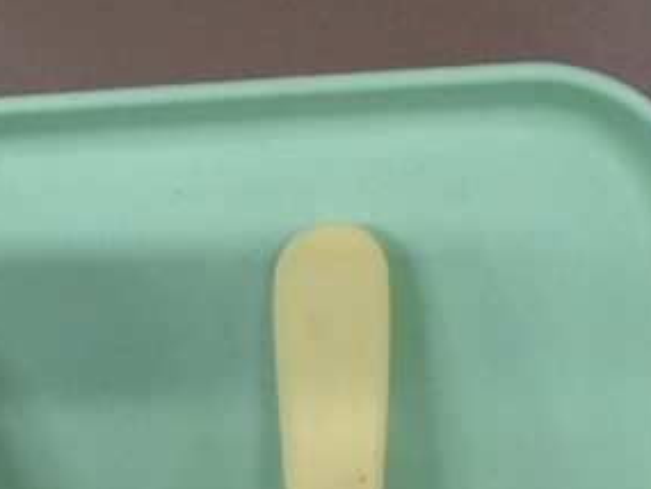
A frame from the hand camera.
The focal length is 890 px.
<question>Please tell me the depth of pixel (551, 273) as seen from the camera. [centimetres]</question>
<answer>About 16.1 cm.</answer>
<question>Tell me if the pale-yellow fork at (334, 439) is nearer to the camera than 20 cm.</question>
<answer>Yes.</answer>
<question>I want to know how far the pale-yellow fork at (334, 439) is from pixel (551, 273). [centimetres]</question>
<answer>About 5.0 cm.</answer>
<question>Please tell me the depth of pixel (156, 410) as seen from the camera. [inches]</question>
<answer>About 6.8 in.</answer>
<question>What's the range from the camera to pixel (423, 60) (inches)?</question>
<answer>About 6.7 in.</answer>
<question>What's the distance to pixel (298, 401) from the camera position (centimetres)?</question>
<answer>About 15.3 cm.</answer>
